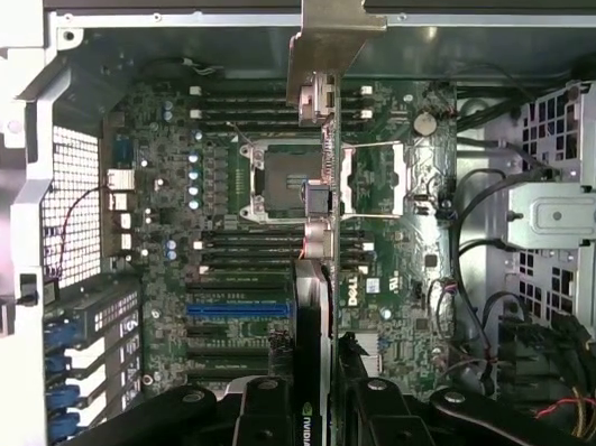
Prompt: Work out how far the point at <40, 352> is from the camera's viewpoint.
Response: That's 25.3cm.

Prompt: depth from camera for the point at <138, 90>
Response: Roughly 39.2cm.

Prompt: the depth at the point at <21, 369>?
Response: I'd estimate 25.3cm.

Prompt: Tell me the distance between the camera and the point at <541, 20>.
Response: It's about 24.6cm away.

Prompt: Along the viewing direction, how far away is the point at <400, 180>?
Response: About 34.8cm from the camera.

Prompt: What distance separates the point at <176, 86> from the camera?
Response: 38.9cm from the camera.

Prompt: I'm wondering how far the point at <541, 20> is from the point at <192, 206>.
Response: Approximately 29.0cm.

